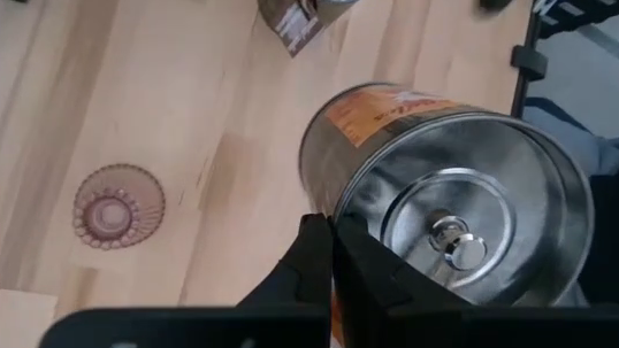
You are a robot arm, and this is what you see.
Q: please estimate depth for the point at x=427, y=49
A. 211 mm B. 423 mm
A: B. 423 mm
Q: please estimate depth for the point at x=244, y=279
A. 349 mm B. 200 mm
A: A. 349 mm
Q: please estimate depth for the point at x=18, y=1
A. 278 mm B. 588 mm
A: A. 278 mm
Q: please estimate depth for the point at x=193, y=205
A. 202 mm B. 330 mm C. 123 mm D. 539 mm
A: B. 330 mm
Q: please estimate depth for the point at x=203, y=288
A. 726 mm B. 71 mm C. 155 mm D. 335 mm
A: D. 335 mm
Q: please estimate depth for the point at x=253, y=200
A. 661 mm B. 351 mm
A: B. 351 mm
